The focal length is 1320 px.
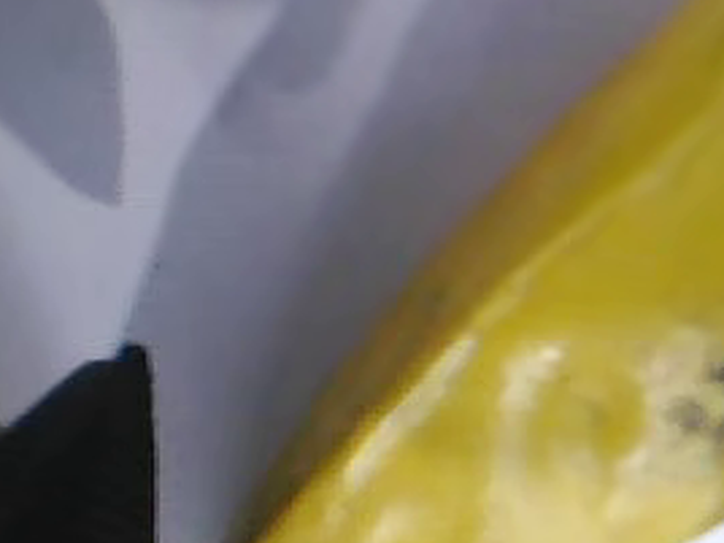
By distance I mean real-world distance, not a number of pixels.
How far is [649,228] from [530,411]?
1.8cm

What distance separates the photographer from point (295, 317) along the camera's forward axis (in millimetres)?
173

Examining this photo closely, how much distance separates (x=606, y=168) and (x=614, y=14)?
4.4 centimetres

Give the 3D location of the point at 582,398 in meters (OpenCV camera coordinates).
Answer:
(0.017, 0.010, 0.101)

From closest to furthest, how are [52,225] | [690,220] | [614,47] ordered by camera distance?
[690,220], [614,47], [52,225]

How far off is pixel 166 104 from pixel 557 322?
7.8 cm

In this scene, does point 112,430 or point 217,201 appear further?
point 217,201

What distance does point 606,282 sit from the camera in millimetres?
97

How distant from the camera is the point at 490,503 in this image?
10.9 cm

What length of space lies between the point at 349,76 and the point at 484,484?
0.060 meters

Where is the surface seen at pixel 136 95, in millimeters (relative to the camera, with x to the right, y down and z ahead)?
(-27, -21, 164)

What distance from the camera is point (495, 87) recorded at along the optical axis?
0.145m

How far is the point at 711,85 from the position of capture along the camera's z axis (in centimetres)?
9.1

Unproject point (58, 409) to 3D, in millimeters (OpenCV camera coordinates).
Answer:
(-23, 10, 107)

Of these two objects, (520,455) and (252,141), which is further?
(252,141)

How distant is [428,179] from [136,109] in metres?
0.038

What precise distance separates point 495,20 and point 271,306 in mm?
52

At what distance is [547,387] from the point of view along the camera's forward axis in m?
0.102

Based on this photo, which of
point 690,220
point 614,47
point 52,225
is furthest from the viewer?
point 52,225

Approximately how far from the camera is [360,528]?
11.5 centimetres

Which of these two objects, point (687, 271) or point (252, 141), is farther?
point (252, 141)

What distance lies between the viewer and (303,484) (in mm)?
120

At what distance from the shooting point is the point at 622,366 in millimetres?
99
